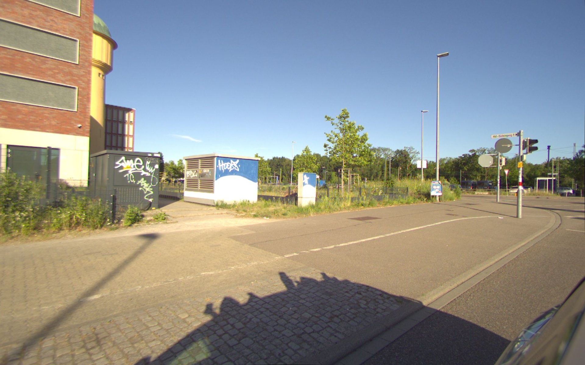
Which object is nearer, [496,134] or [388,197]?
[496,134]

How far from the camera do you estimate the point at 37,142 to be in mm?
18512

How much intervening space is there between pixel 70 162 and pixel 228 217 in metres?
15.8

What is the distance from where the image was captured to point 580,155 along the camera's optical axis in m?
40.1

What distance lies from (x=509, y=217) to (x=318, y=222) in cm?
773

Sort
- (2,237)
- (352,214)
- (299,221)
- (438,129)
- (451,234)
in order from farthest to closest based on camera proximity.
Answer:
(438,129)
(352,214)
(299,221)
(451,234)
(2,237)

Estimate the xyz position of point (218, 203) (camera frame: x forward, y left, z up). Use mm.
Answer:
(11439, 2652, -878)

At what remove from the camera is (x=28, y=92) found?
18.3 meters

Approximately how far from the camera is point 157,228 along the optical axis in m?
7.61

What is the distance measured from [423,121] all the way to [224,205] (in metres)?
27.4

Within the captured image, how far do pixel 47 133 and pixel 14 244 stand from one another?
1687 centimetres

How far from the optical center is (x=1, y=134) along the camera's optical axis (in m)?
17.4

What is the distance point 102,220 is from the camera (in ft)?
25.0

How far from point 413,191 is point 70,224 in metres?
18.9

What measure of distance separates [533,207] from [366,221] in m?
12.1

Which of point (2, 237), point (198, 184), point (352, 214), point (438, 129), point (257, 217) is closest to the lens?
point (2, 237)

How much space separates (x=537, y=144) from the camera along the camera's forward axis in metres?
11.7

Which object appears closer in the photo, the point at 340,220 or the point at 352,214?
the point at 340,220

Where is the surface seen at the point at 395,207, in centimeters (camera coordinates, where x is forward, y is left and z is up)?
(1310, -461, -119)

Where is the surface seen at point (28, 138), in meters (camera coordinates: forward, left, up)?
(18.21, 15.68, 2.33)

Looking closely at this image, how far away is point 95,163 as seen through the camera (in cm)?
1050

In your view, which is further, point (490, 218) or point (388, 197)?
point (388, 197)

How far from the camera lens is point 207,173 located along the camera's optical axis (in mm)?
11836
